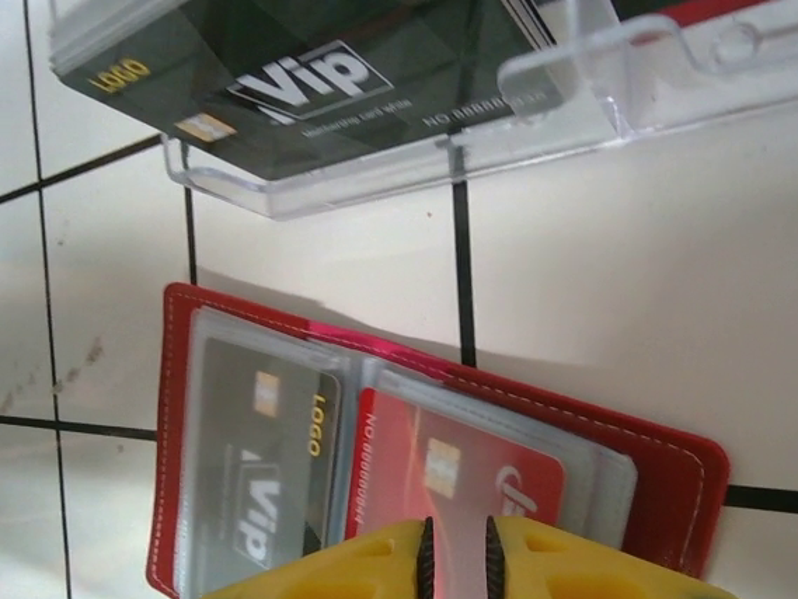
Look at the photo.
<question>my fingertips and the red VIP card near (407, 463), less than 5 cm apart?</question>
<answer>yes</answer>
<question>In this image, how far are the gripper's fingertips from the black VIP card near (260, 470) (centimeters)?</question>
<answer>7.6</answer>
